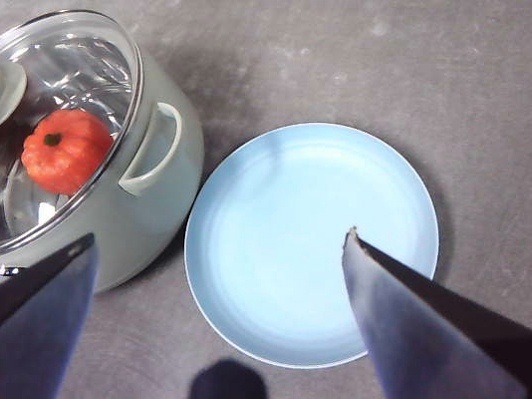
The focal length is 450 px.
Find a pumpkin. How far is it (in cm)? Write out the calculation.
Position in the image: (67, 149)
Endpoints: (35, 183), (94, 115)
Size in the image = sqrt((94 - 35)^2 + (183 - 115)^2) = 90 px
Real size: about 7.9 cm
Distance = focal length * real size / size in the image = 450 * 7.9 / 90 = 39.5 cm
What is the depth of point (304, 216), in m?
0.384
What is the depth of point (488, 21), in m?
0.402
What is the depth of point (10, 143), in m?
0.461
